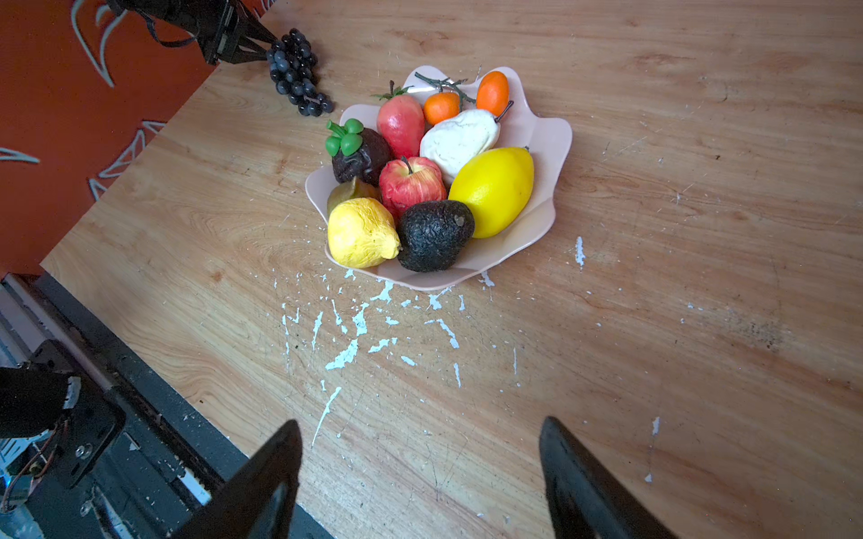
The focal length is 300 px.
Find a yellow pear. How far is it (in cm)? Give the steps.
Position in the image: (362, 234)
Endpoints: (328, 241), (394, 225)
Apparent size = √((394 − 328)² + (241 − 225)²) = 68 px
Actual size ≈ 5.3 cm
Distance from the camera = focal length × actual size ÷ apparent size = 300 × 5.3 ÷ 68 = 23.4 cm
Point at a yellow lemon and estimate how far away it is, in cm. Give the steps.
Position in the image: (492, 189)
Endpoints: (477, 156), (516, 218)
Apparent size = √((516 − 477)² + (218 − 156)²) = 73 px
Actual size ≈ 6.1 cm
Distance from the camera = focal length × actual size ÷ apparent size = 300 × 6.1 ÷ 73 = 25.1 cm
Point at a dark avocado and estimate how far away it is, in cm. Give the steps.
Position in the image: (434, 236)
Endpoints: (435, 201), (436, 271)
Apparent size = √((436 − 435)² + (271 − 201)²) = 70 px
Actual size ≈ 5.5 cm
Distance from the camera = focal length × actual size ÷ apparent size = 300 × 5.5 ÷ 70 = 23.6 cm
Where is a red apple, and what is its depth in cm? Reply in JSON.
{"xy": [410, 184], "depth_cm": 27.5}
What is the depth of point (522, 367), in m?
0.258
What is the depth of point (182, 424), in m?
0.321
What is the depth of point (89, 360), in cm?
38.1
